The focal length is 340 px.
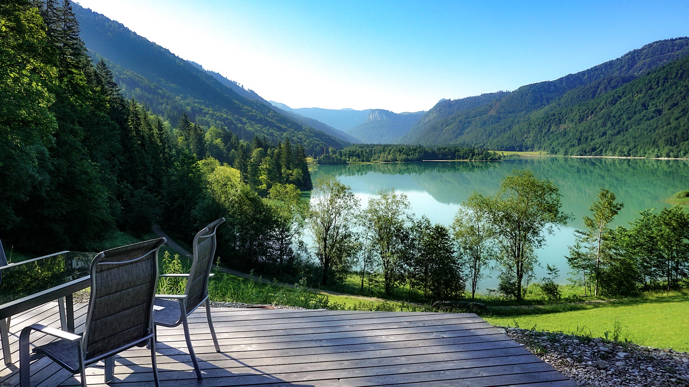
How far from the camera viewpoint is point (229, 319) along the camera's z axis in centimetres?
370

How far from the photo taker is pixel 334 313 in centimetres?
402

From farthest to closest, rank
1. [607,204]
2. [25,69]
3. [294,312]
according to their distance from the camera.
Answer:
[607,204] → [25,69] → [294,312]

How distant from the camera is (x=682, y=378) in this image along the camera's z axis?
10.6 ft

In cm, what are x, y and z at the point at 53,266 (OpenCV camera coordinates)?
(-265, 66, 309)

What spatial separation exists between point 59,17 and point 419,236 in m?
24.6

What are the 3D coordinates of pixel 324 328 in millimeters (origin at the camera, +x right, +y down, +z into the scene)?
(-206, 1404, 3516)

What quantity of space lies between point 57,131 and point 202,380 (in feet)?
53.8

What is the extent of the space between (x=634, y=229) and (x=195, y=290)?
24412 mm

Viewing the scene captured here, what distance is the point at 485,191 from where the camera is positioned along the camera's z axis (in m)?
51.0

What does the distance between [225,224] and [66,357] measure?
2302 centimetres

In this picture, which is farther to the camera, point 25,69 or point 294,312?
point 25,69

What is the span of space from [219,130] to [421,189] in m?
41.2

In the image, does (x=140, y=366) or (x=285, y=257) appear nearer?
(x=140, y=366)

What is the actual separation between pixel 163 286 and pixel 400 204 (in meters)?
17.5

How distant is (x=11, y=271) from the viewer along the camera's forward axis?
306 centimetres

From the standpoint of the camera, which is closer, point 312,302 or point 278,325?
point 278,325

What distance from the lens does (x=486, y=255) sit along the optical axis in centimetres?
2056

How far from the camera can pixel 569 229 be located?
3111cm

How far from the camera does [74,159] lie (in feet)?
48.5

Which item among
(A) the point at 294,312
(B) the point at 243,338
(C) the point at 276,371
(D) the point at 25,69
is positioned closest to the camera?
(C) the point at 276,371

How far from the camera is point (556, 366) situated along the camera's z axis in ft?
10.8

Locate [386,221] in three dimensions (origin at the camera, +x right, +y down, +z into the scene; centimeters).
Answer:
(270, 178, 2169)
